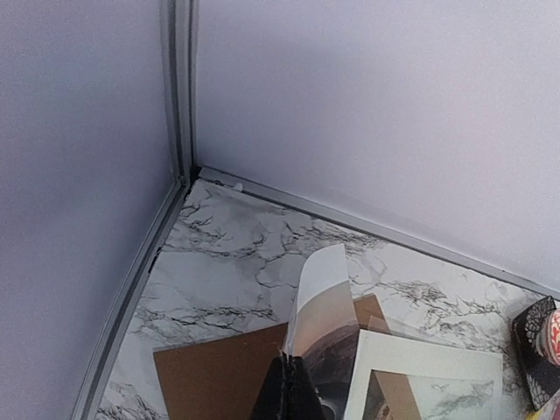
When pixel (x=243, y=358) and pixel (x=478, y=80) are compared by distance to the camera, the closer is pixel (x=478, y=80).
Looking through the camera, pixel (x=202, y=102) is about 36.1 centimeters away.
A string stretched from pixel (x=227, y=351) to pixel (x=202, y=102) would measure 31.5 centimeters.
Subtracting the depth of pixel (x=117, y=73) from that of pixel (x=214, y=316) gives 11.6 centimeters.
